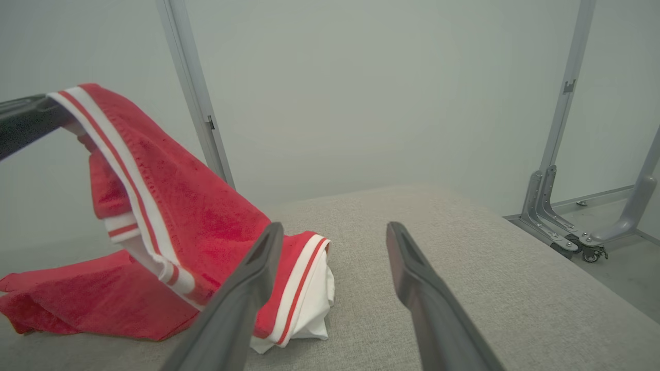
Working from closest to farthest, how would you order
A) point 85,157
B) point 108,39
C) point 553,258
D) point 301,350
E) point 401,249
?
point 401,249 → point 301,350 → point 553,258 → point 108,39 → point 85,157

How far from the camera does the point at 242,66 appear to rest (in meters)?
0.594

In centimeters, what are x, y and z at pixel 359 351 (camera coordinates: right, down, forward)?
(2.3, 11.1, 19.4)

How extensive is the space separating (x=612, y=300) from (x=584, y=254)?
736 millimetres

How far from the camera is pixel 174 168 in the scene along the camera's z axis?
16.4 centimetres

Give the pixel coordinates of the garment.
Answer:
(207, 217)

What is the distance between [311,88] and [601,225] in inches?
39.35

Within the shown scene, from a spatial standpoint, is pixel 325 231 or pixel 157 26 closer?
pixel 325 231

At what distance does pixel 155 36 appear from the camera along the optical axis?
0.557 meters

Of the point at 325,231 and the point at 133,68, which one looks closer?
the point at 325,231

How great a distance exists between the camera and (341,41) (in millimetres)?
593

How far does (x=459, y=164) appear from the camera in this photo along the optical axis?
762 millimetres

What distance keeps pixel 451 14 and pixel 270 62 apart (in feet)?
1.459

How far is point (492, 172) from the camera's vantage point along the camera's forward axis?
78.7cm

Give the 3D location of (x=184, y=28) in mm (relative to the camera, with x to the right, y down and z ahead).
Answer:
(-325, -397, 551)

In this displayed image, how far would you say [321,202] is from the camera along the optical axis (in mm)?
449

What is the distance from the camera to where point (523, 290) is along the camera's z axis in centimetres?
23.8

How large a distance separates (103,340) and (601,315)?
0.434 m
